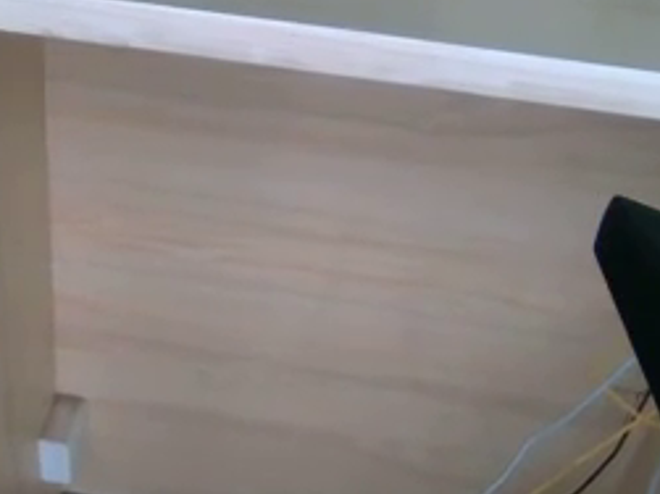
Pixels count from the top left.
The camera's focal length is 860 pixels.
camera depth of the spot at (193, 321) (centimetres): 98.8
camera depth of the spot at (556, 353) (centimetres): 101.4
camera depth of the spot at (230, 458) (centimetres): 112.7
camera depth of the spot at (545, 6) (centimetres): 36.2
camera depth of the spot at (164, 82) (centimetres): 81.2
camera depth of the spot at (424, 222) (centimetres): 91.0
